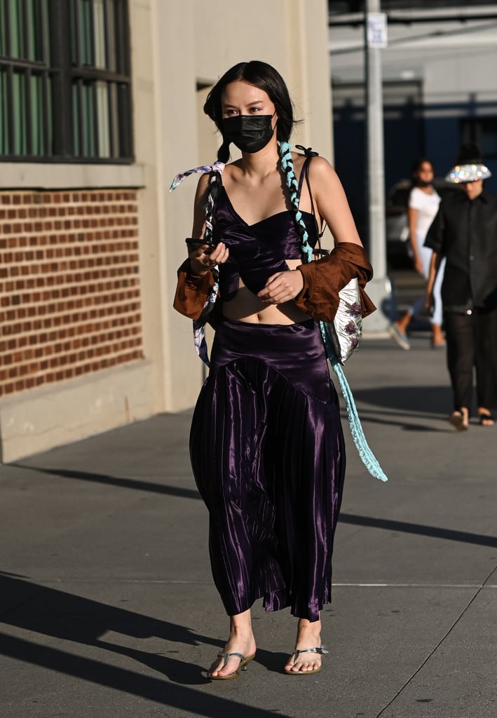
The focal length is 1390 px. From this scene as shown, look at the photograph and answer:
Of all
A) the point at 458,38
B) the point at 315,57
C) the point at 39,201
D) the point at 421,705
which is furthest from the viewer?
the point at 458,38

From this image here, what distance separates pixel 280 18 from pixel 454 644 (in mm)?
9552

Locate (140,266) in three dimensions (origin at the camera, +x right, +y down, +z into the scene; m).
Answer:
(-0.83, -0.71, 10.70)

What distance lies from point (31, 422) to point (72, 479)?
80cm

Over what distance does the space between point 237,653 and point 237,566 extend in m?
0.30

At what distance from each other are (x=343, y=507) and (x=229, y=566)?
2.69 metres

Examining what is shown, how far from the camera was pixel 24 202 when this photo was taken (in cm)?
897

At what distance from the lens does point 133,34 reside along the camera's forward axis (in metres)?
10.4

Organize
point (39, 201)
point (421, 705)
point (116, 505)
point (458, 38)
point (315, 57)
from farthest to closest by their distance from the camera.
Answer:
point (458, 38) → point (315, 57) → point (39, 201) → point (116, 505) → point (421, 705)

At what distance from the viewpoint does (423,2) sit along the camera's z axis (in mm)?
38125

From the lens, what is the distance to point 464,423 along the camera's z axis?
9.52 meters

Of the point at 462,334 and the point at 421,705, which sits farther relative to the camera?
the point at 462,334

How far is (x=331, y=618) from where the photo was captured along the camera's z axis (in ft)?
17.8

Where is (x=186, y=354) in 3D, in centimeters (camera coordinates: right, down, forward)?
(-49, -4, 1098)

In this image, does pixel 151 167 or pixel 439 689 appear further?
pixel 151 167

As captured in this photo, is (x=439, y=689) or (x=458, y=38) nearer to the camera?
(x=439, y=689)

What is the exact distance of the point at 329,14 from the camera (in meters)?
37.0

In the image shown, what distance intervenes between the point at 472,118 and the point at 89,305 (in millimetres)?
29684

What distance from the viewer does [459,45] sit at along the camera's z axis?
37125mm

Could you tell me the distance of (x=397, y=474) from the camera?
819 cm

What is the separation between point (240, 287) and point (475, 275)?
5231 millimetres

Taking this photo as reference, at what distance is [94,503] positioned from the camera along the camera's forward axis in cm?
752

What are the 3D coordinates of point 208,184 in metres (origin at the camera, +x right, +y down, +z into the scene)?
(-0.14, -0.61, 4.84)
